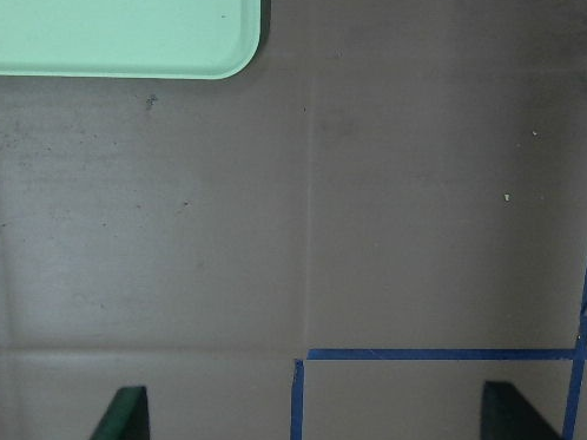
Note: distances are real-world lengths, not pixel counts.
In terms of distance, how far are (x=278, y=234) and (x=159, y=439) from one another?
0.698 ft

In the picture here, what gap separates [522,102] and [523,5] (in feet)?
0.232

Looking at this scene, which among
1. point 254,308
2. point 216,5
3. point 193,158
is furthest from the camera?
point 254,308

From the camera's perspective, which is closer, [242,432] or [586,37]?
[586,37]

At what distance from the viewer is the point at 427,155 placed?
1.411 feet

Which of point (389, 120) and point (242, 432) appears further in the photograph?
point (242, 432)

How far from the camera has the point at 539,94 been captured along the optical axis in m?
0.423

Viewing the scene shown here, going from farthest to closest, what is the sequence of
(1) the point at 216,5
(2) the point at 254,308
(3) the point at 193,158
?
(2) the point at 254,308 > (3) the point at 193,158 > (1) the point at 216,5

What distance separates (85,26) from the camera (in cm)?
39.1

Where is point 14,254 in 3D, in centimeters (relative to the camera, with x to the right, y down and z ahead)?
(-22.4, 2.8, 43.4)

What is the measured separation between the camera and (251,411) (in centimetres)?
47.9

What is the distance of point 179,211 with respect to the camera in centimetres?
43.2

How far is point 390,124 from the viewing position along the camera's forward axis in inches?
16.63

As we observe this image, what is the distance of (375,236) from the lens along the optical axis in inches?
17.51

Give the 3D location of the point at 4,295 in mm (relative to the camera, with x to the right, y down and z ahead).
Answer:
(-237, 62, 442)

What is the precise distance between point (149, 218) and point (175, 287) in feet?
0.199

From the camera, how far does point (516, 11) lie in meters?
0.406

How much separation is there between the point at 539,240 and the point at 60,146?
15.21 inches

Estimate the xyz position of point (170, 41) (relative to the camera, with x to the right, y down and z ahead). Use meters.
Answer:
(-0.091, -0.132, 0.398)

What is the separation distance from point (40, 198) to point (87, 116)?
77mm

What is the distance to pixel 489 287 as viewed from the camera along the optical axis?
1.511 feet

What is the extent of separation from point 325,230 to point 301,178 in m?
0.047

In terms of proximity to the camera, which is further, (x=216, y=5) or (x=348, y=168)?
(x=348, y=168)
